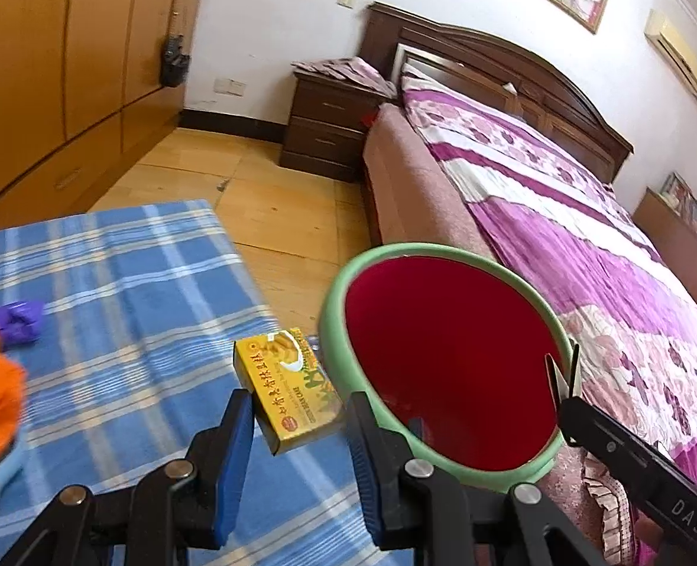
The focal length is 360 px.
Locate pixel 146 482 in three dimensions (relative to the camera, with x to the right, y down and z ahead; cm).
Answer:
(-4.5, 4.5, 6.4)

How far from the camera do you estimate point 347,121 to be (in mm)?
1659

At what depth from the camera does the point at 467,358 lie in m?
0.413

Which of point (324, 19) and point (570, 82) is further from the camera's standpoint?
point (570, 82)

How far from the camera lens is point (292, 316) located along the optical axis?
107.2 cm

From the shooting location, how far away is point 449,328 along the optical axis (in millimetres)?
411

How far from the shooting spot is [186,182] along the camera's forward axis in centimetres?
144.5

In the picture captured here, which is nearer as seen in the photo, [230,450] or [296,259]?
[230,450]

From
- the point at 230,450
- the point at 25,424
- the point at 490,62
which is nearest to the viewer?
the point at 230,450

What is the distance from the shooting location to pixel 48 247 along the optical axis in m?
0.246

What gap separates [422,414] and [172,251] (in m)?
0.375

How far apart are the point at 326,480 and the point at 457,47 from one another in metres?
2.160

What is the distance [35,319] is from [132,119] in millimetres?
1437

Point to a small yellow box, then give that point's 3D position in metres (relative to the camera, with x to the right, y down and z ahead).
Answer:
(288, 390), at (-0.020, 0.036, 0.116)

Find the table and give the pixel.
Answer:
(132, 295)

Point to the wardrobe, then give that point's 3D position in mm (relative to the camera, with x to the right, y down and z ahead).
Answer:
(61, 53), at (-733, -648, 592)

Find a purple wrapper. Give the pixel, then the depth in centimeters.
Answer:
[7,319], 16.0 centimeters

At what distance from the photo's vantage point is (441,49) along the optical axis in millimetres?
1677

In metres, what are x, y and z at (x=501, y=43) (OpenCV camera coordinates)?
(0.924, -1.386, 1.633)

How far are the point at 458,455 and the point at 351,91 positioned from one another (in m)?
1.620

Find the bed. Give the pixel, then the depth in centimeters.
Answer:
(575,212), 120.4 centimeters

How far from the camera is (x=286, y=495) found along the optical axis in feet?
0.578

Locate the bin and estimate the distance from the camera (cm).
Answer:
(339,331), 24.5 cm
